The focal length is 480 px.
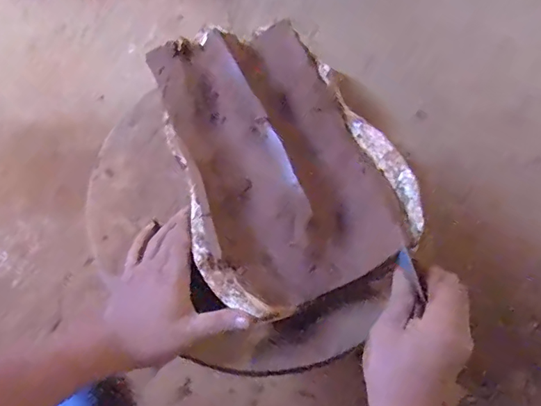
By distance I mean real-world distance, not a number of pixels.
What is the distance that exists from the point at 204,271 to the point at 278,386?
0.347 metres

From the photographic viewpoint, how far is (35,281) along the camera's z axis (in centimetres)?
78.5

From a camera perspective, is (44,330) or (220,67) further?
(44,330)

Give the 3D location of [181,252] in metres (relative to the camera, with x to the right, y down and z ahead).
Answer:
(-0.088, 0.049, 0.470)

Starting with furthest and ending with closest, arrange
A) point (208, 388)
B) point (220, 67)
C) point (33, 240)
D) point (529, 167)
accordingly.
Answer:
point (529, 167), point (33, 240), point (208, 388), point (220, 67)

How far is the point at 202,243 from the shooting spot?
471 millimetres

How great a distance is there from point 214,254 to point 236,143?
130mm

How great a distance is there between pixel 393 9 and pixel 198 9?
0.430 metres

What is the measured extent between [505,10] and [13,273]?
1062mm

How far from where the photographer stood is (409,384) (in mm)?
388

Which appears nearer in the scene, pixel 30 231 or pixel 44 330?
pixel 44 330

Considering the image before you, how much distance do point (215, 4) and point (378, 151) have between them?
0.714 m

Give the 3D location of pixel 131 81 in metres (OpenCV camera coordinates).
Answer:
(-0.280, -0.245, 0.961)

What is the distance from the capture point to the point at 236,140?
0.523m

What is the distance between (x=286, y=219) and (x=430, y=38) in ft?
2.443

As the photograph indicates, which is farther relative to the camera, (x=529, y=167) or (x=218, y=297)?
(x=529, y=167)

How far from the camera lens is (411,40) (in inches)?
41.03

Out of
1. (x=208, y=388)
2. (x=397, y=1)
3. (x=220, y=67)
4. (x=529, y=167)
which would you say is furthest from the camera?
(x=397, y=1)

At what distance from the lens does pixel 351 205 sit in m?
0.501

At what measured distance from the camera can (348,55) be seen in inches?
40.32

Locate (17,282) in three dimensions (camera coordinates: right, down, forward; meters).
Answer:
(-0.417, 0.131, 0.785)

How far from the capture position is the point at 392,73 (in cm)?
104.9

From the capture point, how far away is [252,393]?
2.369 ft
